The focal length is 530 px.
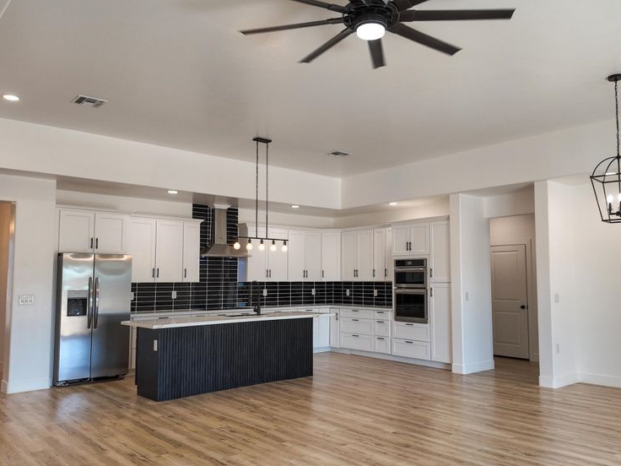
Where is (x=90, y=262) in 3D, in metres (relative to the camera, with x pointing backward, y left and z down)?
(-6.98, 2.81, 0.39)

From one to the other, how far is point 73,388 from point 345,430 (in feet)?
12.3

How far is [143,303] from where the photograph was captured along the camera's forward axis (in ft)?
26.1

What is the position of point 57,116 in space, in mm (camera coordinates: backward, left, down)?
(-5911, 2720, -1261)

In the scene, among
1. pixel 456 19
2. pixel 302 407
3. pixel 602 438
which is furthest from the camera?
pixel 302 407

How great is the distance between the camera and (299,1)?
9.07 ft

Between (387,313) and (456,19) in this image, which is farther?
(387,313)

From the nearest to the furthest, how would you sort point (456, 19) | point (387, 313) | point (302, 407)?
point (456, 19) → point (302, 407) → point (387, 313)

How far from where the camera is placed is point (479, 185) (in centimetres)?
710

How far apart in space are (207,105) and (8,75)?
67.9 inches

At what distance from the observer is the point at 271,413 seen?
5.24 m

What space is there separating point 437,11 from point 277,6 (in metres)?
1.22

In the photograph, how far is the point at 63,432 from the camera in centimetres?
466

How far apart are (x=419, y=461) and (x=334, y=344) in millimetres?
5935

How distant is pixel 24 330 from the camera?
6490 millimetres

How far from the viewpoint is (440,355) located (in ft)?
25.5

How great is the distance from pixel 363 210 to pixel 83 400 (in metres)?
5.47

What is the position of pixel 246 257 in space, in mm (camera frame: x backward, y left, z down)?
(-8946, 1055, 403)

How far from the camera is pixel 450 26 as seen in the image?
3761mm

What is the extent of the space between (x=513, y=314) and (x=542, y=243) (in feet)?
9.26

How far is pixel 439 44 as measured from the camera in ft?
10.4

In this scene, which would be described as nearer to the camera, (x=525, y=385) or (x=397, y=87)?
(x=397, y=87)

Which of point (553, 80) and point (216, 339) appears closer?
point (553, 80)
